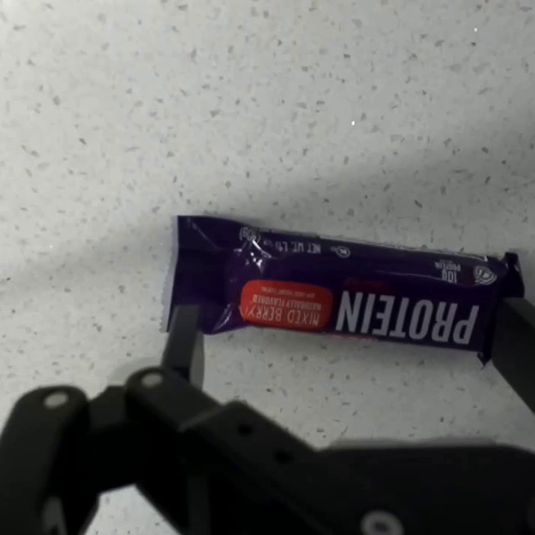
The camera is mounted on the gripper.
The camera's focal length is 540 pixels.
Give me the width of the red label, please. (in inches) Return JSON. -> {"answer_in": 0.7}
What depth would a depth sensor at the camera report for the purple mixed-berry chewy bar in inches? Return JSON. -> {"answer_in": 8.2}
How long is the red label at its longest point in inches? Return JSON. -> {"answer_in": 1.4}
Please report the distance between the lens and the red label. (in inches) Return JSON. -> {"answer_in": 8.3}
